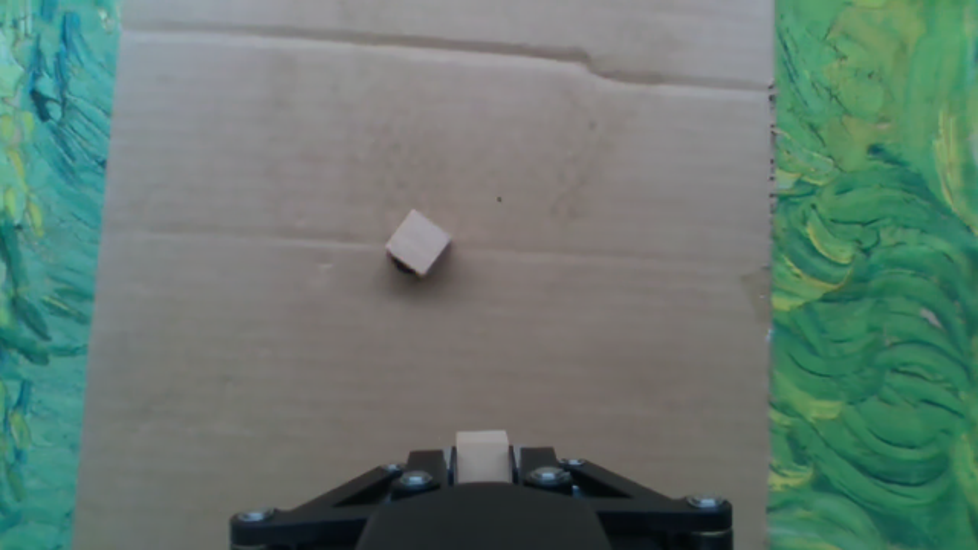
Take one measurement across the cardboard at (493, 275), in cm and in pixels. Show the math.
Actual size ≈ 27.5 cm
Endpoints: (100, 275), (748, 275)
Size in pixels = 748 - 100 = 648 px
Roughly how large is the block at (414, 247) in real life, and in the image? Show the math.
Actual size ≈ 2.2 cm
Endpoints: (399, 268), (432, 224)
Size in pixels = √((432 - 399)² + (268 - 224)²) = 55 px
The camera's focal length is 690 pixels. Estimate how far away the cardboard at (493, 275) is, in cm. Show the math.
Distance from the camera = focal length · actual size / size in pixels = 690 · 27.5 / 648 = 29.3 cm
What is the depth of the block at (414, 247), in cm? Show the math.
Distance from the camera = focal length · actual size / size in pixels = 690 · 2.2 / 55 = 27.6 cm
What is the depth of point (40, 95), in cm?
29.4
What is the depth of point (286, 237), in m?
0.291
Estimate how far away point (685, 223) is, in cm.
30.2
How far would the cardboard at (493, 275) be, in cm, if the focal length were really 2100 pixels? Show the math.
Distance from the camera = focal length · actual size / size in pixels = 2100 · 27.5 / 648 = 89.1 cm
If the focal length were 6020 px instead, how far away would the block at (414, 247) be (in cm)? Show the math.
Distance from the camera = focal length · actual size / size in pixels = 6020 · 2.2 / 55 = 240.8 cm
